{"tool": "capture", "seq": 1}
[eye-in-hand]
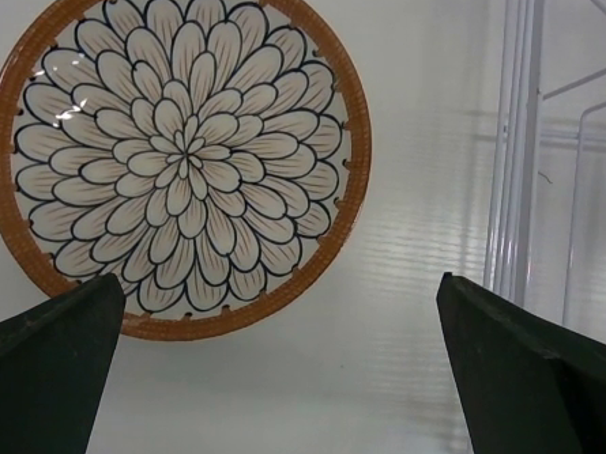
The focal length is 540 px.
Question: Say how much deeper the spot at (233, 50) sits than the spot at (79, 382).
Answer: About 0.184 m

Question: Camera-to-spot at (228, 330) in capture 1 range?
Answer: About 0.273 m

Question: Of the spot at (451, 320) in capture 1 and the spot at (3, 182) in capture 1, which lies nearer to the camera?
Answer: The spot at (451, 320) in capture 1

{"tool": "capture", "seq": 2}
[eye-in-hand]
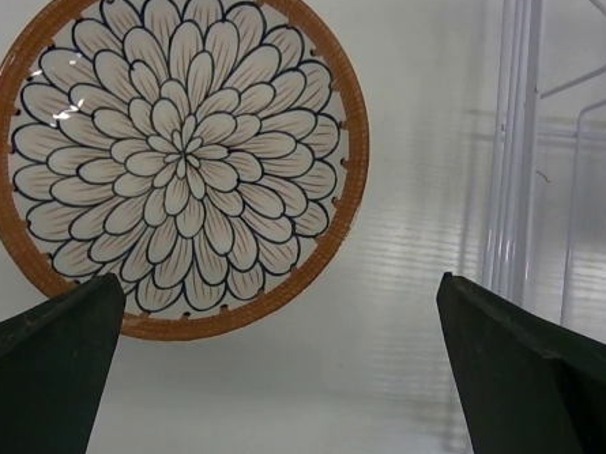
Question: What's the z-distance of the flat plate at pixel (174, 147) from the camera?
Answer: About 0.305 m

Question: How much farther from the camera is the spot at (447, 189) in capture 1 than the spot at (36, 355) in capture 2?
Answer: 0.207 m

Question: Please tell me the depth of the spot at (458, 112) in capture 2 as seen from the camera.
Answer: About 0.310 m

